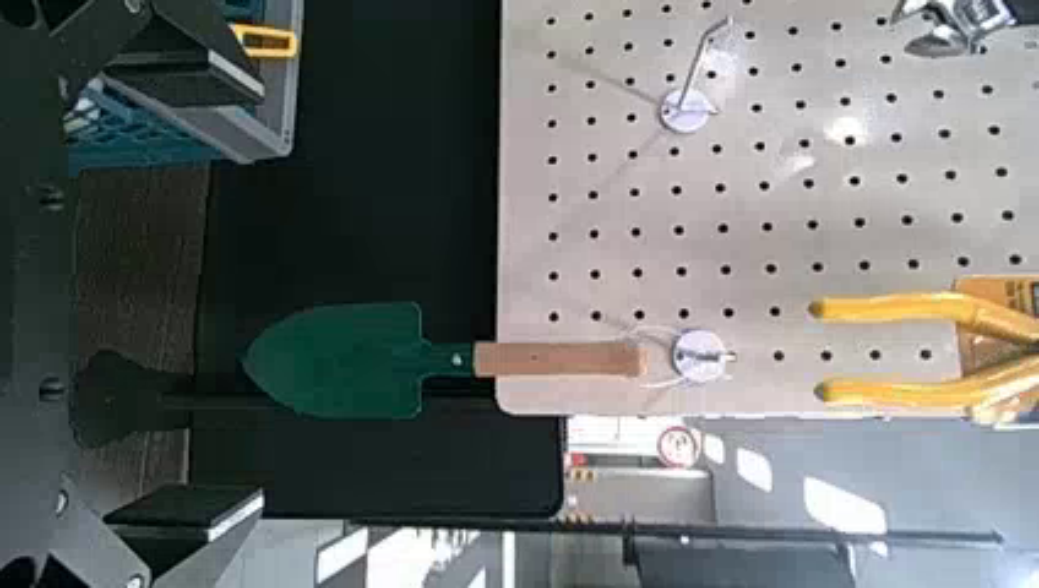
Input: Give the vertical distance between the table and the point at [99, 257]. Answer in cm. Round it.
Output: Relative to the table, the height of the point at [99, 257] is 9 centimetres.
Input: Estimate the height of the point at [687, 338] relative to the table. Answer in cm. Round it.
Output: Measured up from the table, the point at [687, 338] is at 5 centimetres.
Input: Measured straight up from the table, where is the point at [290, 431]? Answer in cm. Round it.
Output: Relative to the table, the height of the point at [290, 431] is 0 centimetres.
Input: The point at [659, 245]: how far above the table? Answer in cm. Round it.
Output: The point at [659, 245] is 4 centimetres above the table.
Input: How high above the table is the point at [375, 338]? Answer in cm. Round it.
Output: The point at [375, 338] is 13 centimetres above the table.
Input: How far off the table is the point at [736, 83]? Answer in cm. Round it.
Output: Measured up from the table, the point at [736, 83] is at 4 centimetres.
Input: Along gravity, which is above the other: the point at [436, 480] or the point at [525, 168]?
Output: Of the point at [436, 480] and the point at [525, 168], the point at [525, 168] is higher.
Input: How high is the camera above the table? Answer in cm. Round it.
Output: The lens's height over the table is 41 centimetres.
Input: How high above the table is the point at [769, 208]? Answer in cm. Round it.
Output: The point at [769, 208] is 4 centimetres above the table.
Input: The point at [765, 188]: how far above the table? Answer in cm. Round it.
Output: The point at [765, 188] is 4 centimetres above the table.
